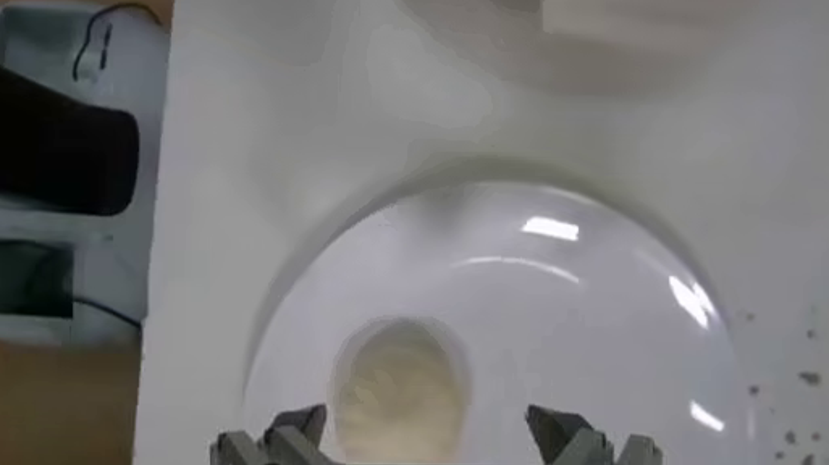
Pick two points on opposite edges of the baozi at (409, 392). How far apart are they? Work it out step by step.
Actual span: about 8.1 cm
Edges: (338, 392), (466, 392)
Span in pixels = 466 - 338 = 128 px
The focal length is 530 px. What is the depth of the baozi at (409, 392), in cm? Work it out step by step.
Distance = focal length * actual span / span in pixels = 530 * 8.1 / 128 = 33.5 cm
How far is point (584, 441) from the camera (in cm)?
17.5
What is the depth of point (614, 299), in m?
0.340
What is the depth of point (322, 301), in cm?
32.7
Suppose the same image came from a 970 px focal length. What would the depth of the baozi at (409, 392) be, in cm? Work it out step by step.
Distance = focal length * actual span / span in pixels = 970 * 8.1 / 128 = 61.4 cm
